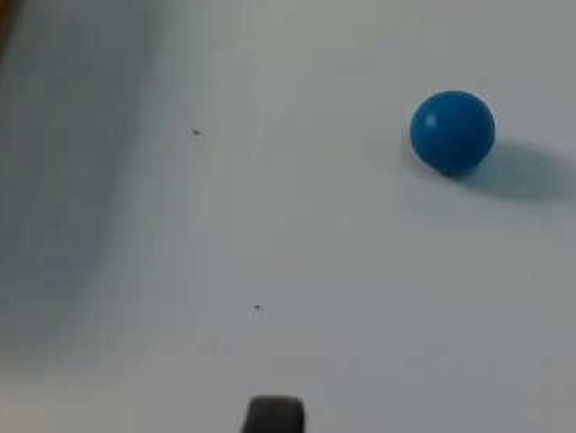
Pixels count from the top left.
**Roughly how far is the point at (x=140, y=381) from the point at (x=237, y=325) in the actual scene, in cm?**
roughly 5.2 cm

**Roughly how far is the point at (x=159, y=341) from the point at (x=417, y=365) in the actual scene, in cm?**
roughly 11.8 cm

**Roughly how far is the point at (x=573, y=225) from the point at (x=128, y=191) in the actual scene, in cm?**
roughly 22.9 cm

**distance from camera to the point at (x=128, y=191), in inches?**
The camera is 19.7 in from the point at (x=128, y=191).

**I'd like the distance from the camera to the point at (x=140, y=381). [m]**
Somewhere near 0.430 m.

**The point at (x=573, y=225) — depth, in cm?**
Looks like 49.9 cm.

